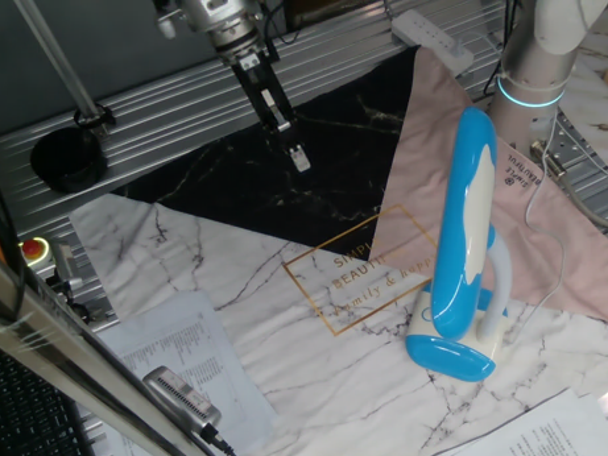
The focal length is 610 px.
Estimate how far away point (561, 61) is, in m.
1.018
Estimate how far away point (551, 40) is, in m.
0.970
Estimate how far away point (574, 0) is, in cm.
90.2
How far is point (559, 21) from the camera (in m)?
0.932
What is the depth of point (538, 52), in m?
0.999
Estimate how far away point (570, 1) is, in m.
0.902
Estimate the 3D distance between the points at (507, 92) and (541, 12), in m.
0.208
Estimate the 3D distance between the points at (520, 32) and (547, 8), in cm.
10.1
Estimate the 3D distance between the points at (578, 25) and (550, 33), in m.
0.044
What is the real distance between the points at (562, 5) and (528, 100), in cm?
21.6
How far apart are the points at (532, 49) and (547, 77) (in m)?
0.066
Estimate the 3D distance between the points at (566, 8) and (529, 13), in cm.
6.4
